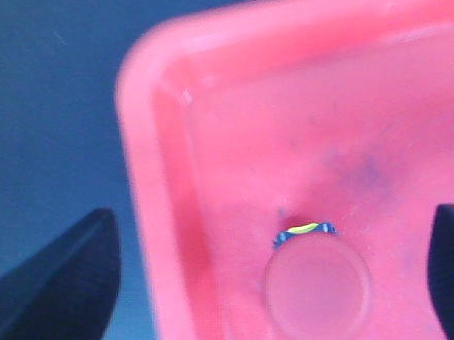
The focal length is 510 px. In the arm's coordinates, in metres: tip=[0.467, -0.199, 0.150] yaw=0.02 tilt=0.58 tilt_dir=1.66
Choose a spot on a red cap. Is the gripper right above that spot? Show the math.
Red cap: pixel (318, 292)
Where the gripper would land: (283, 232)
Gap right in the picture ≈ 0.013 m
Gap up in the picture ≈ -0.020 m
Picture right, in the arm's axes = (cos(yaw), sin(yaw)) = (cos(0.02), sin(0.02)) = (1.000, 0.020)
Picture up, in the arm's axes = (-sin(yaw), cos(yaw)) = (-0.020, 1.000)
Move = gap right × picture right + gap up × picture up = 0.013 × (1.000, 0.020) + (-0.020) × (-0.020, 1.000) = (0.013, -0.020) m
New position = tip + move = (0.467, -0.199) + (0.013, -0.020) = (0.480, -0.219) m
Distance to move = √(0.013² + (-0.020)²) = 0.024 m
Lined up (within 0.02 m)? 0.024 ≥ 0.02, so no
